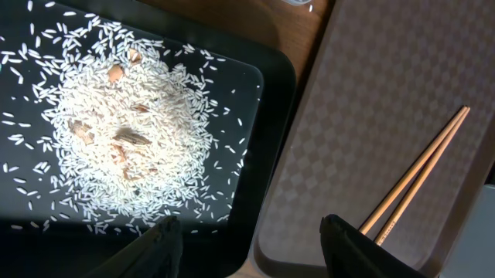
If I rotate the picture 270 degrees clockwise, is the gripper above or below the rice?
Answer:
above
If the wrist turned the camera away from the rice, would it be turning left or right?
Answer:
right
